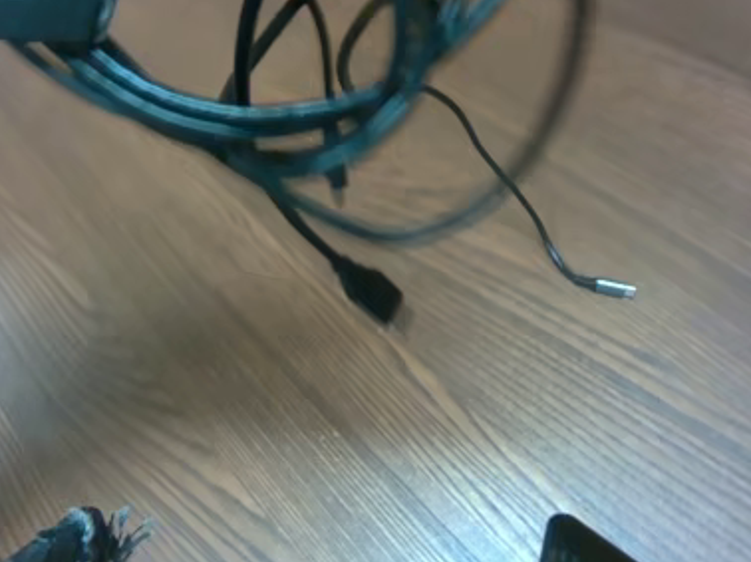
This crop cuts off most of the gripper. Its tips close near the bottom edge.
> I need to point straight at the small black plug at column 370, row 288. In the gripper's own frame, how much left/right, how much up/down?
right 0.026 m, then down 0.138 m
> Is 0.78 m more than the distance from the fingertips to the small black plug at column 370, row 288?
yes
